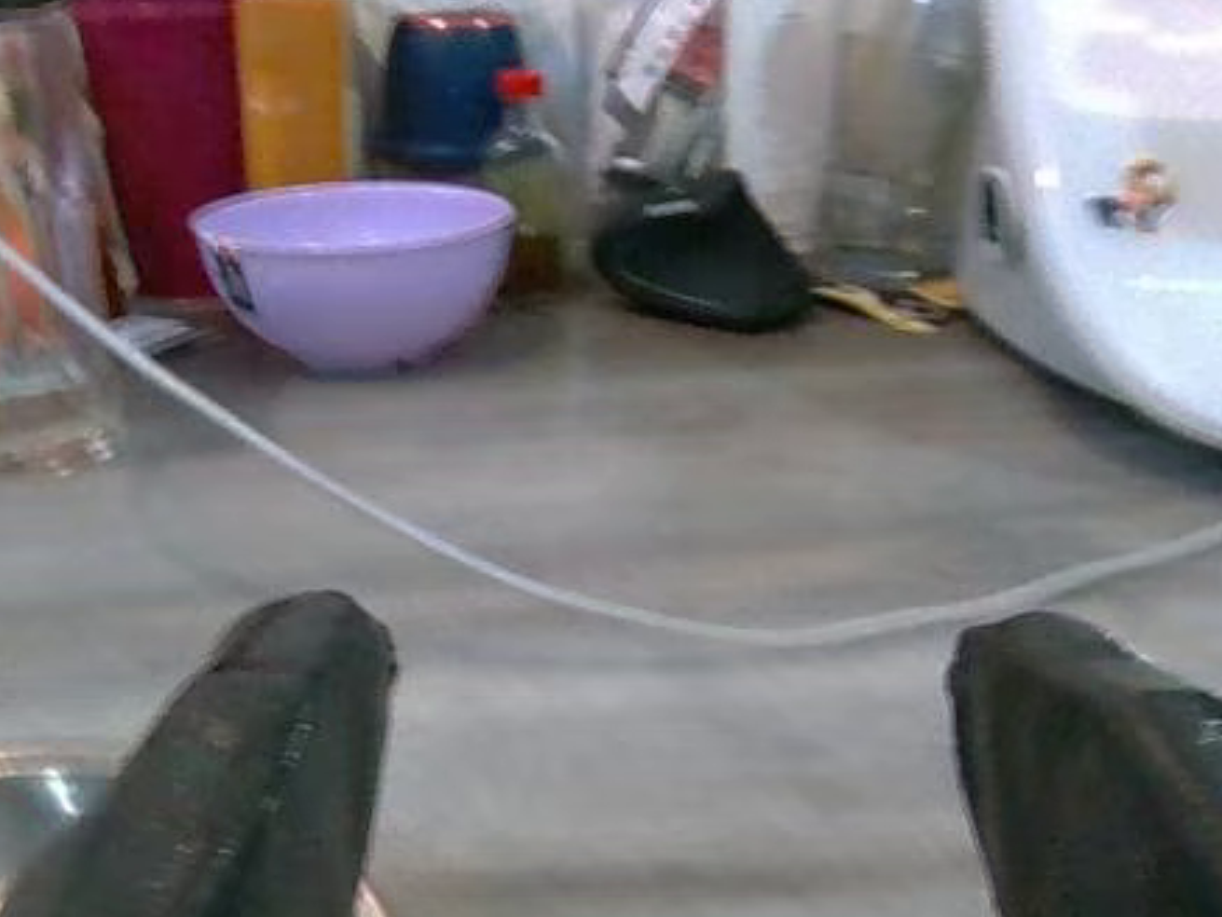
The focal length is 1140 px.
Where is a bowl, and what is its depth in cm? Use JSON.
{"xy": [364, 278], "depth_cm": 44.1}
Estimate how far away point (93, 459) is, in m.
0.388
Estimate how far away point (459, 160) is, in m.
0.550
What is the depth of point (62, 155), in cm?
36.3
